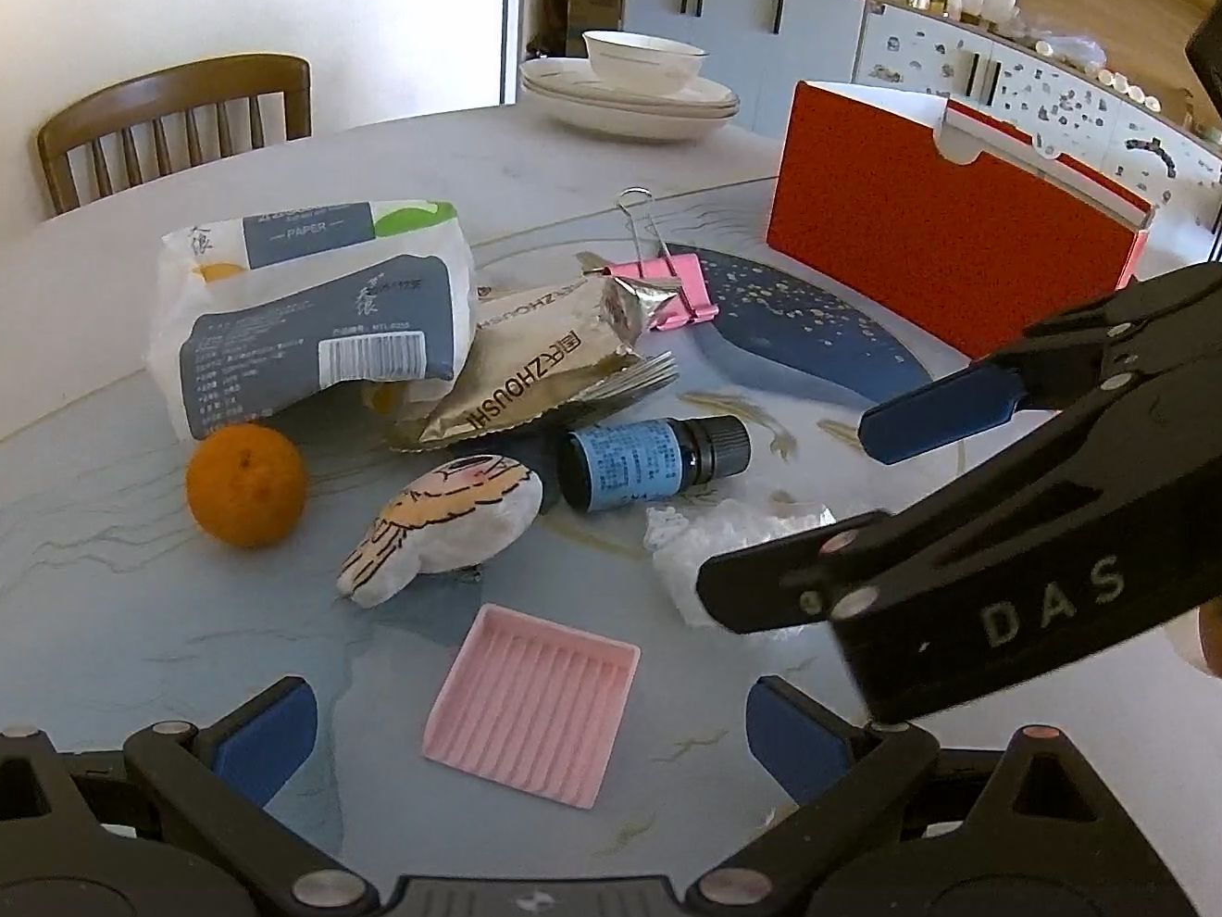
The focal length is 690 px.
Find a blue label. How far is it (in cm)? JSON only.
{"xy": [648, 461], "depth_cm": 20.2}
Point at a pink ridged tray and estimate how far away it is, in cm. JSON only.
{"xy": [530, 702], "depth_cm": 16.5}
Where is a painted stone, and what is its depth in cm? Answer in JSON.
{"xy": [442, 521], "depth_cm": 16.1}
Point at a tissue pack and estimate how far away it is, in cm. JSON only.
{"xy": [319, 313], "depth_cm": 20.0}
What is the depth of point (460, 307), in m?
0.209
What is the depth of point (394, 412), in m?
0.218
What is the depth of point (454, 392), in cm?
21.7
